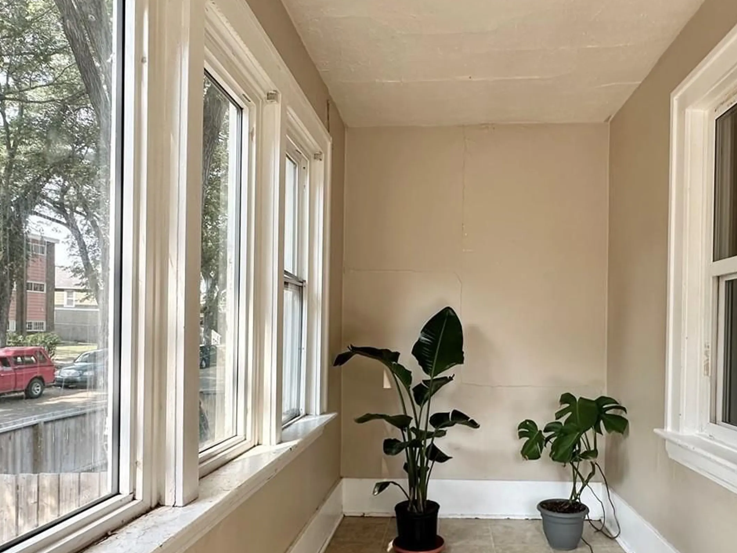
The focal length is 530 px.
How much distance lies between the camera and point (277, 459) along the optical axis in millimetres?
1961

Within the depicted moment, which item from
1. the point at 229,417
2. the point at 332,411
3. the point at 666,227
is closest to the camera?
the point at 229,417

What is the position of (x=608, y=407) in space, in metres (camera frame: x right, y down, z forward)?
(1.42, 0.78, 2.92)

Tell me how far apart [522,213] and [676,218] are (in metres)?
1.19

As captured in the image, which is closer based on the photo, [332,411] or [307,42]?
[307,42]

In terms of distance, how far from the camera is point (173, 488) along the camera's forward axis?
1398mm

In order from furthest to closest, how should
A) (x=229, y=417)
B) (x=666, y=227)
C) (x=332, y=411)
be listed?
1. (x=332, y=411)
2. (x=666, y=227)
3. (x=229, y=417)

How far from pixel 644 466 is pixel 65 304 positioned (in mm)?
2634

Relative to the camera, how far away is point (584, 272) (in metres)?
3.37

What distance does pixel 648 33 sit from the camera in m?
2.41

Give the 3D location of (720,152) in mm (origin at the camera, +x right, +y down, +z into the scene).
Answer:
(1540, -529, 2247)

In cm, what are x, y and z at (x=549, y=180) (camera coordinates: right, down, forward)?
(120, -60, 346)

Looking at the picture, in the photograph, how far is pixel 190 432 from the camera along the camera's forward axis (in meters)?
1.46

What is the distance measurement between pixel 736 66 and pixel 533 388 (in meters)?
2.07

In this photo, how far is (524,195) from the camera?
11.4 feet

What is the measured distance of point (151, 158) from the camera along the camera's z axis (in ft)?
4.76

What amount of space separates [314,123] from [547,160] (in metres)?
1.54

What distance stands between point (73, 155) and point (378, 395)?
257cm

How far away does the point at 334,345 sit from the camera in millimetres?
3394

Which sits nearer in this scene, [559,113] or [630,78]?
[630,78]

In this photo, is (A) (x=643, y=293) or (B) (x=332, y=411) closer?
(A) (x=643, y=293)

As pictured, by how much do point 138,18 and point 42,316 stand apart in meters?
0.80

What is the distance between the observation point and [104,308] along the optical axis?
4.41ft
